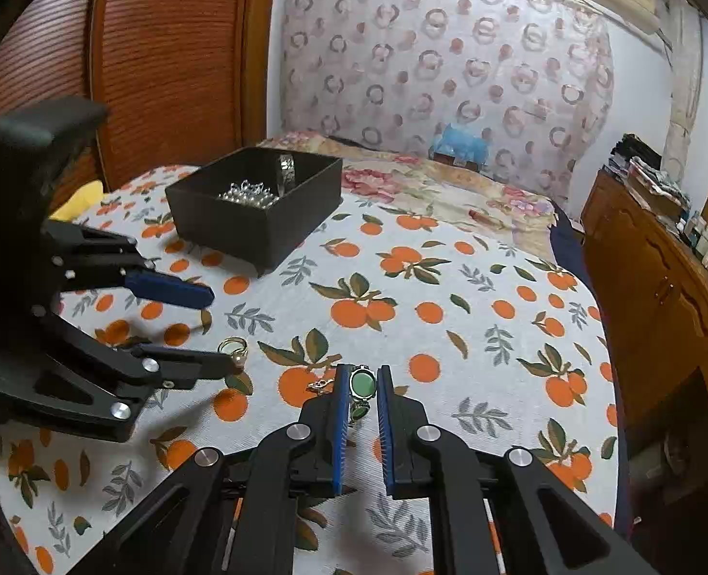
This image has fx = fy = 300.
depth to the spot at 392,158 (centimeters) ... 129.0
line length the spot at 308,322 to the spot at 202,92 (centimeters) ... 124.0
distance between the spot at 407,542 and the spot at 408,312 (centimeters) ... 15.3
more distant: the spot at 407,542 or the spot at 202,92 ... spot at 202,92
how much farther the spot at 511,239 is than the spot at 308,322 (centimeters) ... 67.7
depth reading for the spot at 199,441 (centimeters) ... 13.1
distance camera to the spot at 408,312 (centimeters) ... 21.2
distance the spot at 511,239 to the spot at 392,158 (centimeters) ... 69.4
